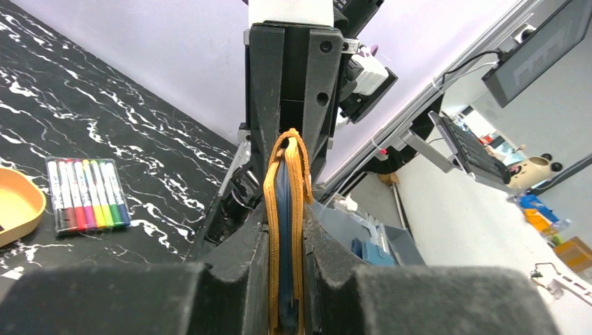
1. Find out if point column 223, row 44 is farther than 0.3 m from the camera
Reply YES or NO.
YES
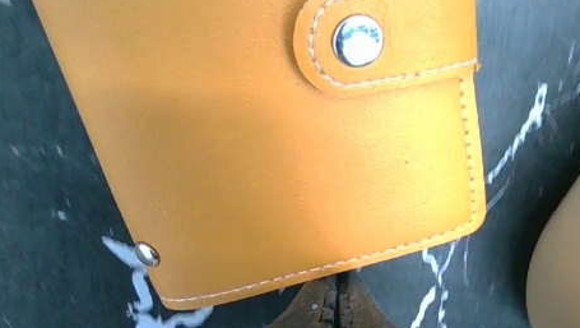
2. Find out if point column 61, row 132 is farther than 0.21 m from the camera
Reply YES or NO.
NO
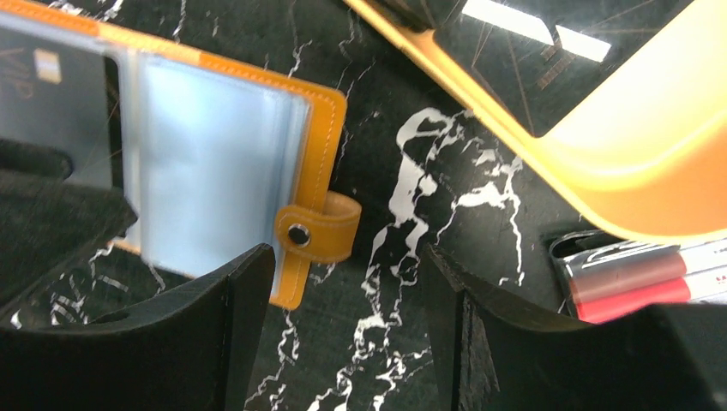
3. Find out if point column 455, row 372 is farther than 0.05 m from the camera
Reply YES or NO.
YES
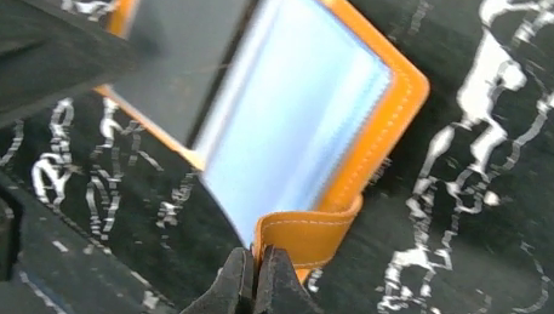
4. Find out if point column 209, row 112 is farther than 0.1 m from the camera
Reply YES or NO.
YES
